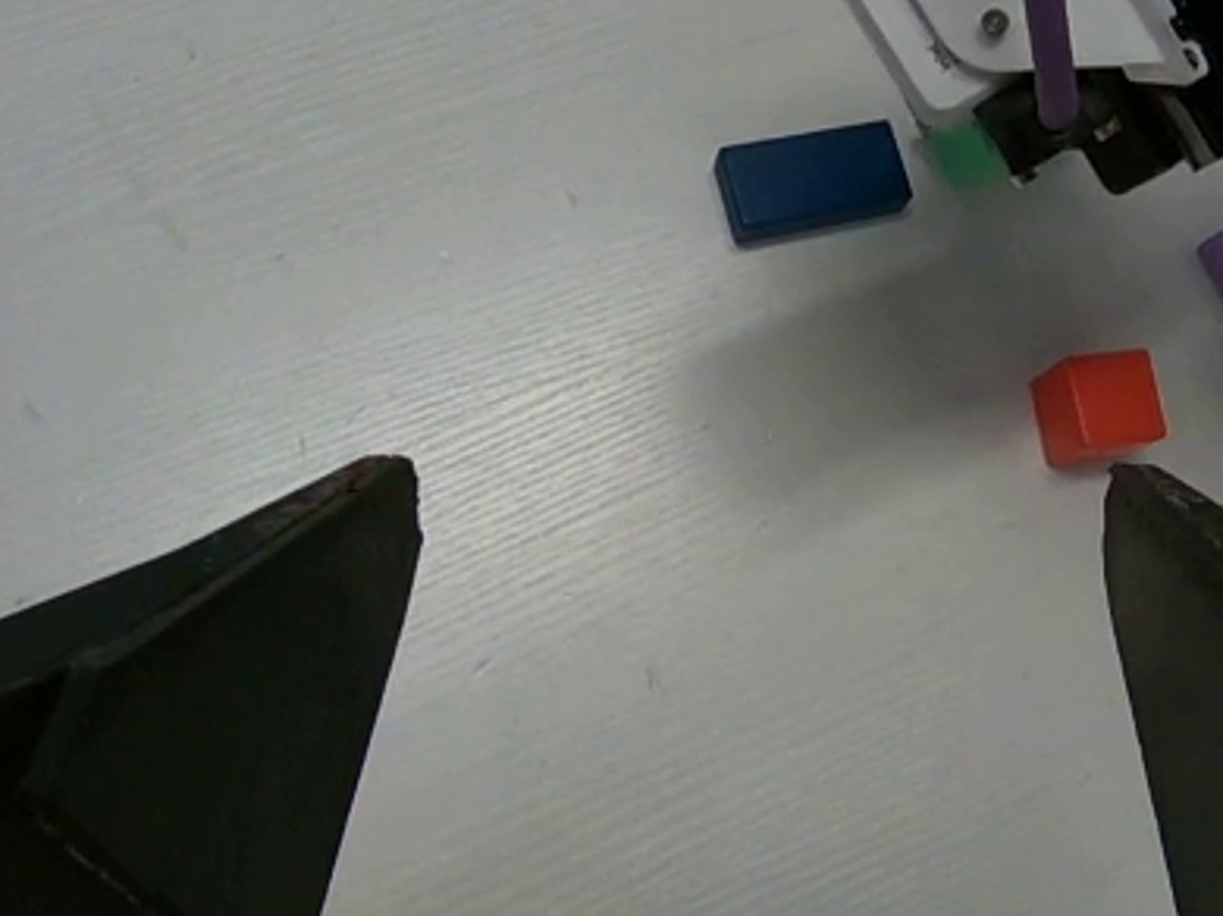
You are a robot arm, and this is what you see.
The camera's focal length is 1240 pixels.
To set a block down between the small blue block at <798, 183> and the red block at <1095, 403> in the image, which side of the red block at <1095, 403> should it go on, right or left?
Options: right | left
left
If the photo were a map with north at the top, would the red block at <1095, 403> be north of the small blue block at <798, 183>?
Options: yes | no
no
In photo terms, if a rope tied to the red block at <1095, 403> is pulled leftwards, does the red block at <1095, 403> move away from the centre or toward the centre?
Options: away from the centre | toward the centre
toward the centre
